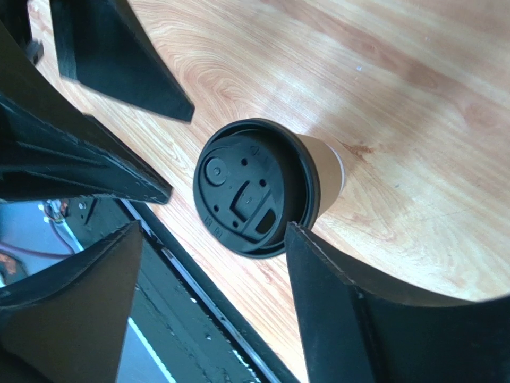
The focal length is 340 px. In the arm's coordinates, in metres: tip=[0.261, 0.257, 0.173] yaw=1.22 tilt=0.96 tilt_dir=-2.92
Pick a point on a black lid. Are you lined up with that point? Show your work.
Black lid: pixel (256, 181)
Going straight down, the gripper lands at: (274, 210)
Error right in the picture ≈ -0.012 m
Error up in the picture ≈ 0.016 m
Picture right, in the arm's axes = (cos(yaw), sin(yaw)) = (cos(1.22), sin(1.22)) = (0.344, 0.939)
Picture up, in the arm's axes = (-sin(yaw), cos(yaw)) = (-0.939, 0.344)
Move = error right * picture right + error up * picture up = -0.012 * (0.344, 0.939) + 0.016 * (-0.939, 0.344) = (-0.019, -0.006) m
New position = tip + move = (0.261, 0.257) + (-0.019, -0.006) = (0.242, 0.251) m
Distance to move = sqrt((-0.019)^2 + (-0.006)^2) = 0.01992 m
Lined up (within 0.02 m)? 0.01992 < 0.02, so yes
